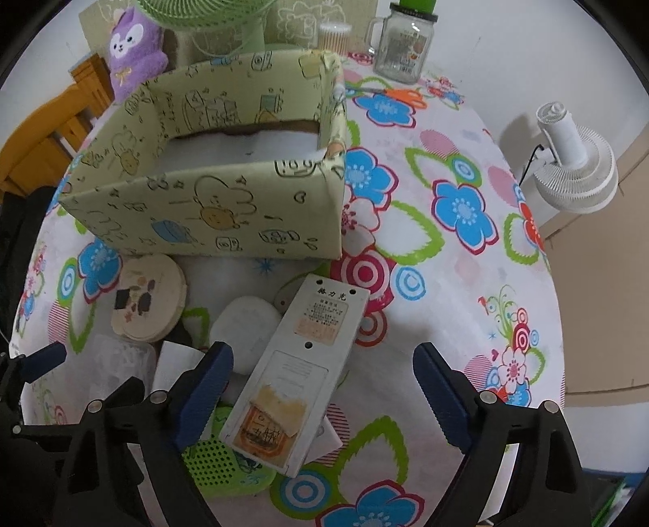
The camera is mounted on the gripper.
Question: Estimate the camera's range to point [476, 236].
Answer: It's about 0.209 metres away.

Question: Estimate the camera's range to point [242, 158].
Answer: It's about 0.215 metres away.

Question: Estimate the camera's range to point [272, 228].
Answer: It's about 0.136 metres away.

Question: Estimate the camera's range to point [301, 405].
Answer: It's about 0.114 metres away.

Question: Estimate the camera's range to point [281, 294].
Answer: It's about 0.183 metres away.

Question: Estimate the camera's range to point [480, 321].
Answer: It's about 0.182 metres away.

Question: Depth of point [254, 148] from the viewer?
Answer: Looks like 0.220 metres.

